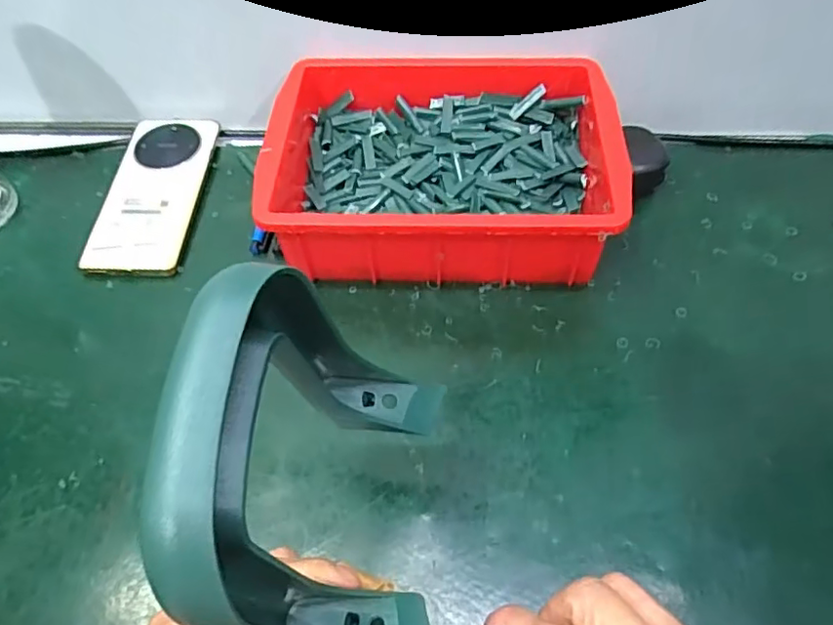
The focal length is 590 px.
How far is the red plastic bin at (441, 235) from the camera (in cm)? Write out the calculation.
Opposite edges: (254, 170), (631, 170)
Real size parallel to the image plane ≈ 28.6 cm
Size in the image = 631 - 254 = 377 px
Distance from the camera = focal length · real size / size in the image = 590 · 28.6 / 377 = 44.8 cm
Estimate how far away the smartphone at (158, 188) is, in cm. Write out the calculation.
Opposite edges: (174, 120), (125, 273)
Real size parallel to the image plane ≈ 13.1 cm
Size in the image = √((174 - 125)² + (273 - 120)²) = 161 px
Distance from the camera = focal length · real size / size in the image = 590 · 13.1 / 161 = 48.0 cm
